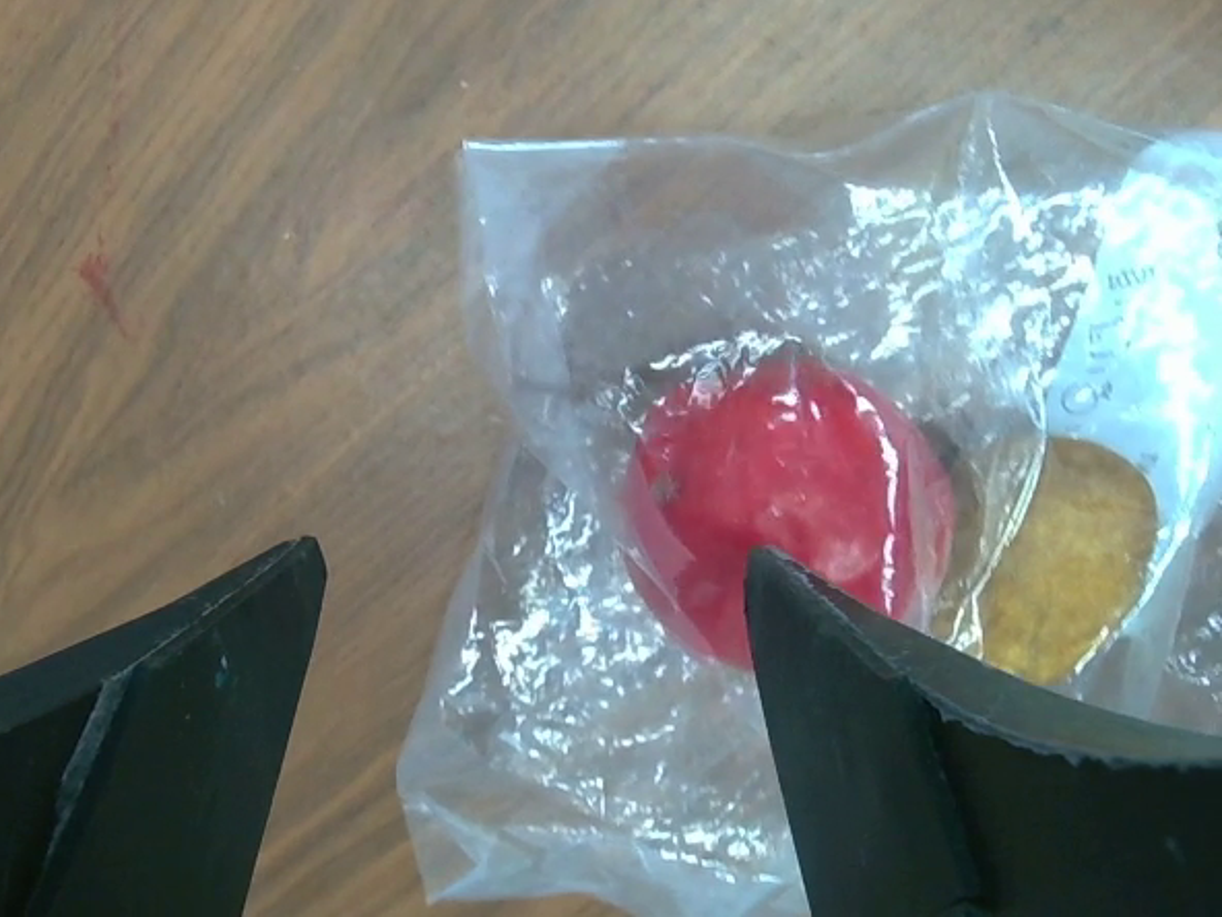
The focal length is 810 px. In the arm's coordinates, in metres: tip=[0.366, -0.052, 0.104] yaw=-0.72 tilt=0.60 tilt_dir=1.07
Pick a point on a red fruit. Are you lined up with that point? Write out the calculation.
Red fruit: pixel (789, 457)
Going straight down, the gripper lands at: (585, 435)
Offset right in the picture ≈ 0.048 m
Offset up in the picture ≈ 0.015 m (measured parallel to the ground, though from here the point appears below the landing spot)
Picture right, in the arm's axes = (cos(yaw), sin(yaw)) = (cos(-0.72), sin(-0.72)) = (0.752, -0.659)
Picture up, in the arm's axes = (-sin(yaw), cos(yaw)) = (0.659, 0.752)
Move = offset right * picture right + offset up * picture up = 0.048 * (0.752, -0.659) + 0.015 * (0.659, 0.752) = (0.046, -0.020) m
Goal = tip + move = (0.366, -0.052) + (0.046, -0.020) = (0.412, -0.072) m
Distance to move = sqrt(0.046^2 + (-0.020)^2) = 0.050 m
Lined up (within 0.02 m)? 0.050 >= 0.02, so no
